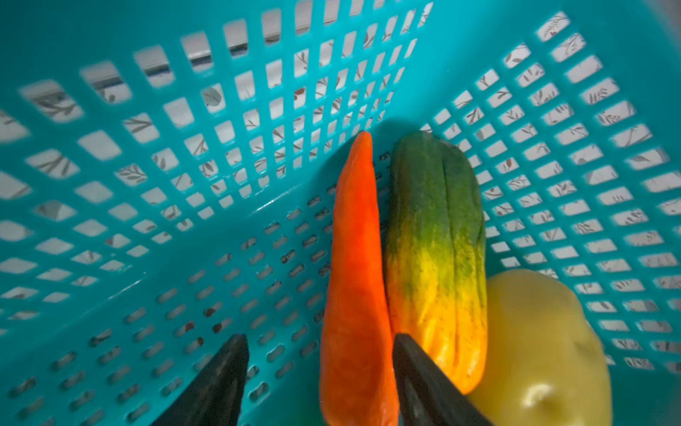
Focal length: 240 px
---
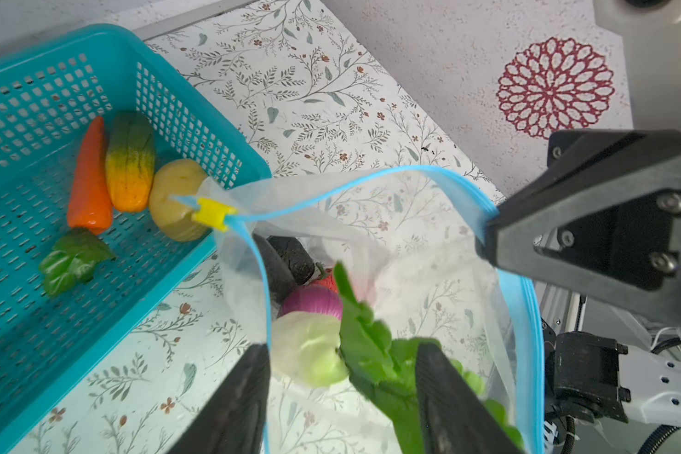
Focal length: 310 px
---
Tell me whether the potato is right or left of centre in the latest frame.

left

